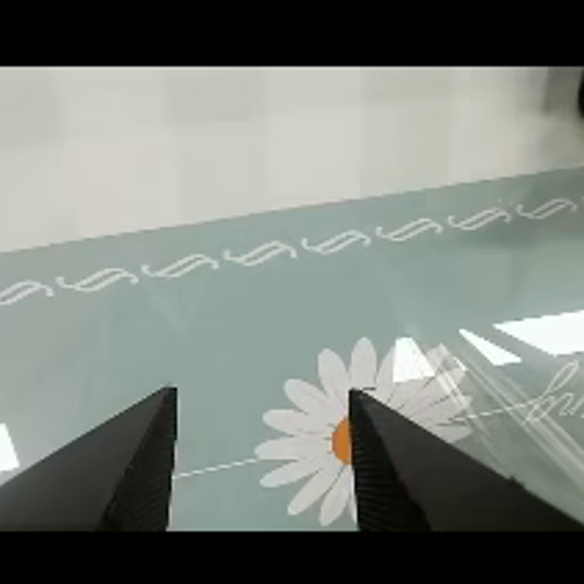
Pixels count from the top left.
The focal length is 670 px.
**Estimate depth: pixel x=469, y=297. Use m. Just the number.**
0.328

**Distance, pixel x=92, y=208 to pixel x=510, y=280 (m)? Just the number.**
0.200

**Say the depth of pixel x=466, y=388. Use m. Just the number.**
0.352

